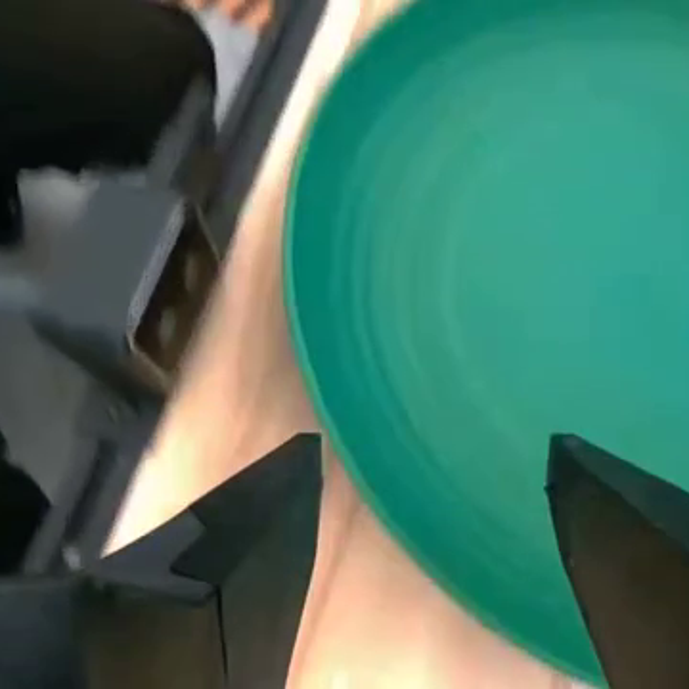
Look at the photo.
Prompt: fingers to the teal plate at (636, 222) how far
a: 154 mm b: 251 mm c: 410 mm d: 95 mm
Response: a

